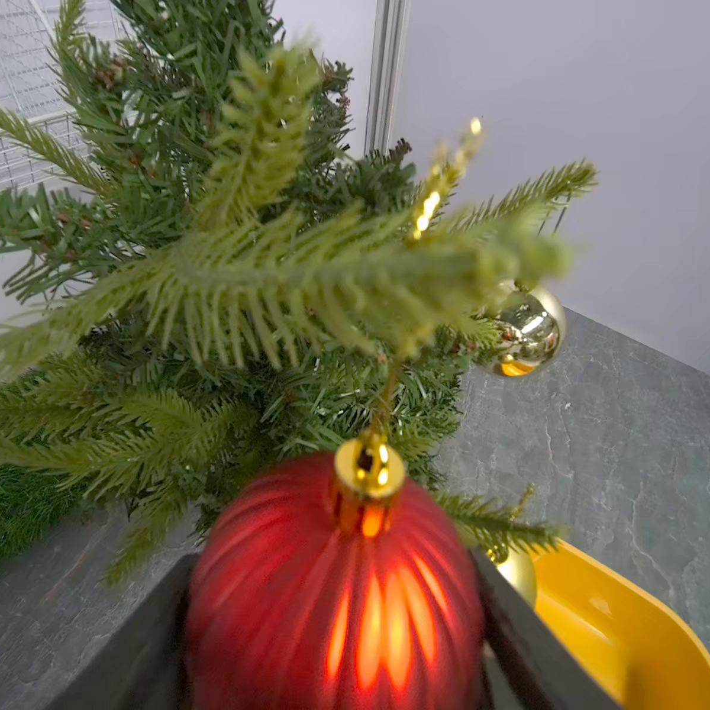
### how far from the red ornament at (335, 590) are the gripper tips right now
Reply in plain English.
Roughly 3.6 cm.

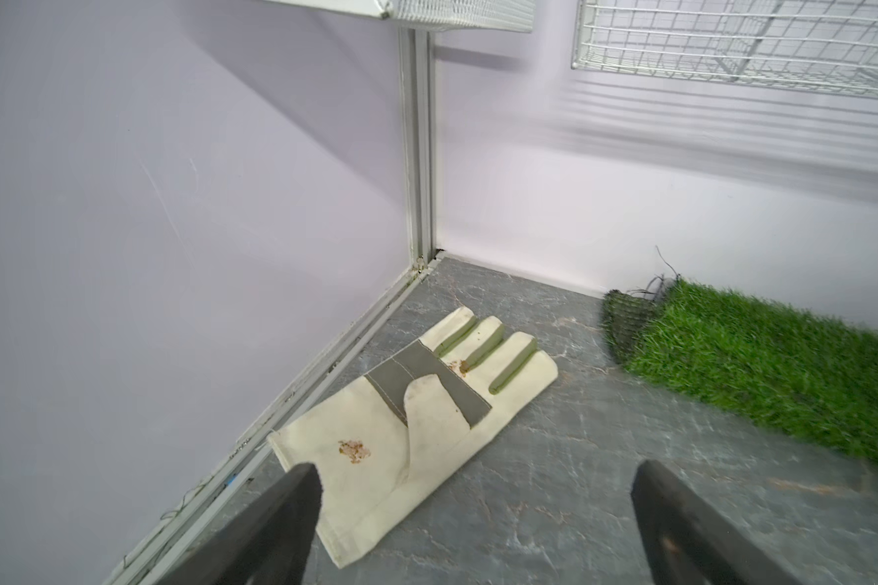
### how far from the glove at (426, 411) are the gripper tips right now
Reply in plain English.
Roughly 22.6 cm.

